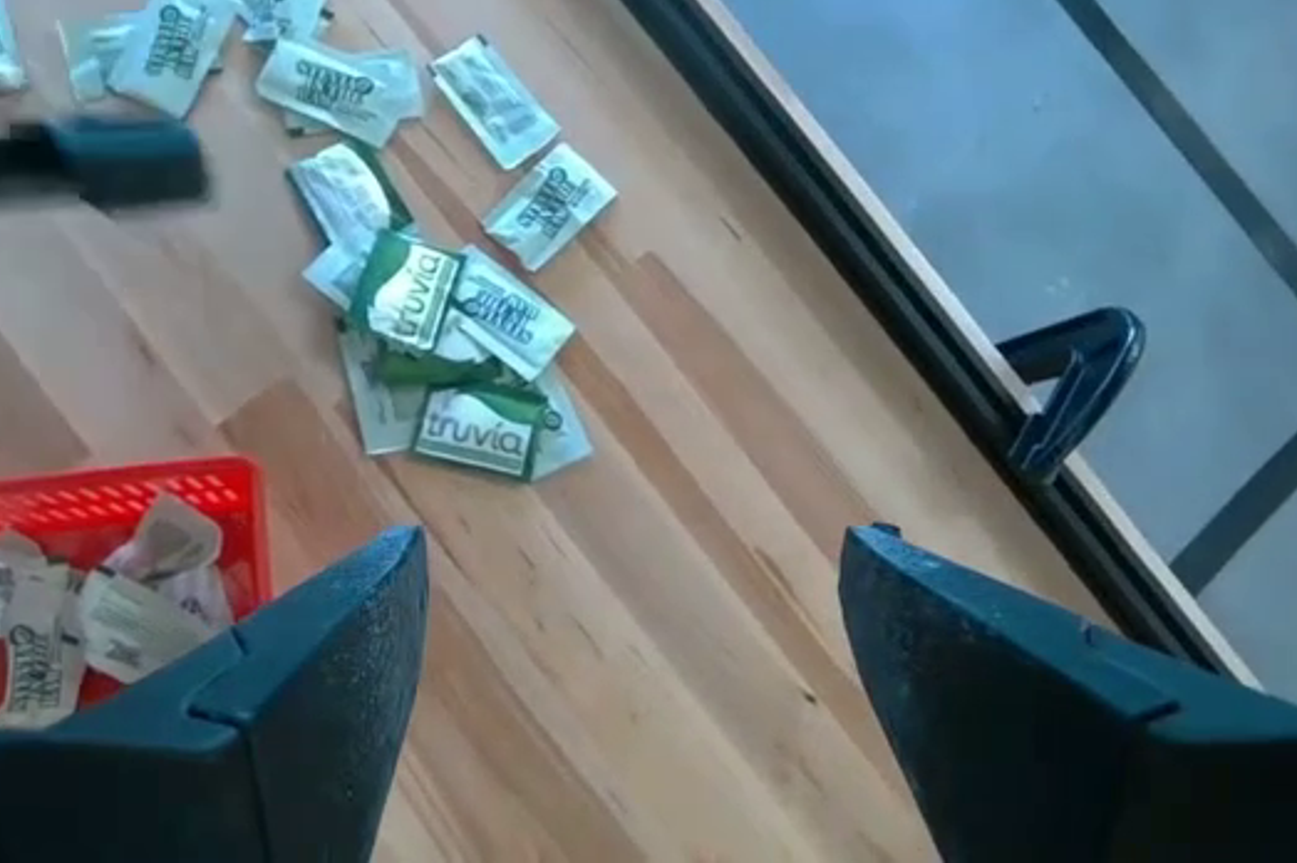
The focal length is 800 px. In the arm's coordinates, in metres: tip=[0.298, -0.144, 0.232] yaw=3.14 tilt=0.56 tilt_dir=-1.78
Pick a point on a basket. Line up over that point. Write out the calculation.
Basket: pixel (58, 529)
Where the gripper would land: (520, 566)
Offset right in the picture ~ -0.183 m
Offset up in the picture ~ 0.013 m
Picture right, in the arm's axes = (cos(yaw), sin(yaw)) = (cos(3.14), sin(3.14)) = (-1.000, 0.002)
Picture up, in the arm's axes = (-sin(yaw), cos(yaw)) = (-0.002, -1.000)
Move = offset right * picture right + offset up * picture up = -0.183 * (-1.000, 0.002) + 0.013 * (-0.002, -1.000) = (0.183, -0.013) m
New position = tip + move = (0.298, -0.144) + (0.183, -0.013) = (0.481, -0.157) m
Distance to move = sqrt(0.183**2 + (-0.013)**2) = 0.183 m
Lined up to begin with (within 0.02 m)? 0.183 >= 0.02, so no
